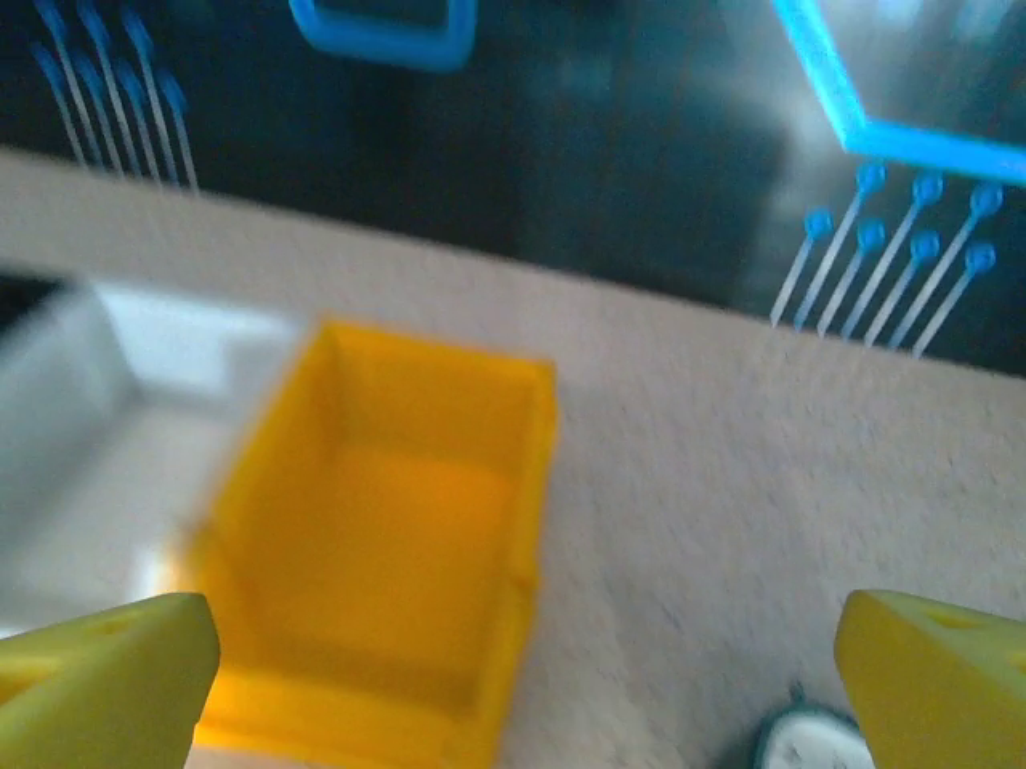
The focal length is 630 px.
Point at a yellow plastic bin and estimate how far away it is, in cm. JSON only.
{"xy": [361, 559], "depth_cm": 30.0}
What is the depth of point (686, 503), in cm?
35.2
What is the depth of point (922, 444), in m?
0.407
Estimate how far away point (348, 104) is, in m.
0.464
